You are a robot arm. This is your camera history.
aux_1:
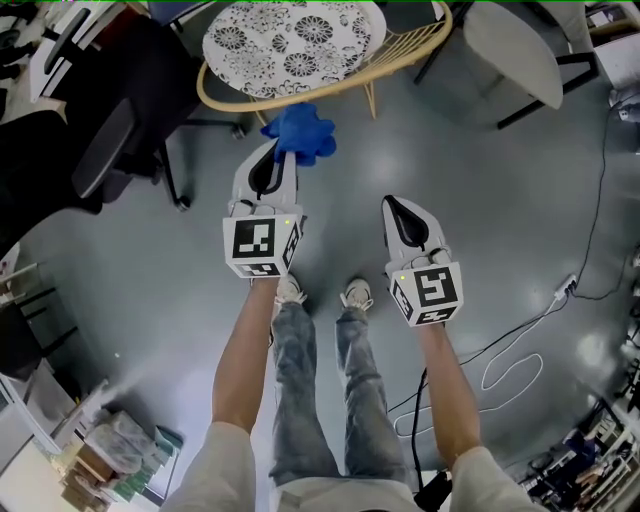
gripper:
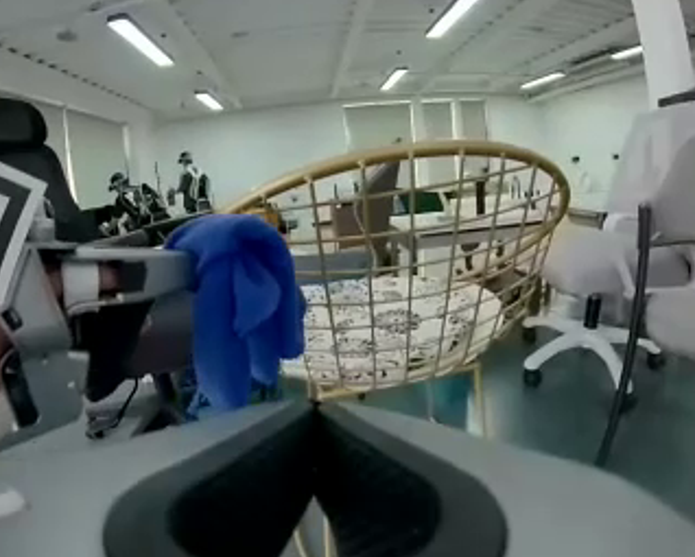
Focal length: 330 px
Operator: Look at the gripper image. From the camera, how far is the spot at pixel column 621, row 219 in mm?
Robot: 674 mm
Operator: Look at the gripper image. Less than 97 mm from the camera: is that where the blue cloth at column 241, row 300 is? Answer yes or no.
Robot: no
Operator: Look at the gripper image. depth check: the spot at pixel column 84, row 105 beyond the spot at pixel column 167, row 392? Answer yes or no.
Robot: yes
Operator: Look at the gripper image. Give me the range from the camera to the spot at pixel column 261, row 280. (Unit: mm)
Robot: 219 mm
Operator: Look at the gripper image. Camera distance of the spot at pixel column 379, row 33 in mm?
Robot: 3607 mm
